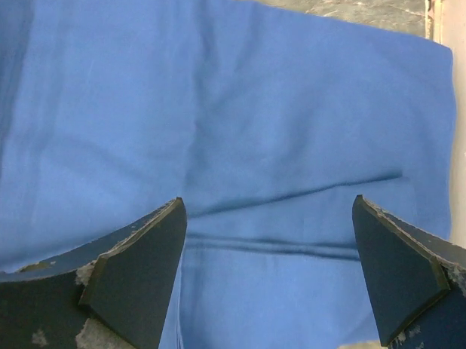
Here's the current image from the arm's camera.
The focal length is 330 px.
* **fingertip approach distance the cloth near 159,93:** 15.7 centimetres.
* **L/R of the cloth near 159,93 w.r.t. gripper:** Left.
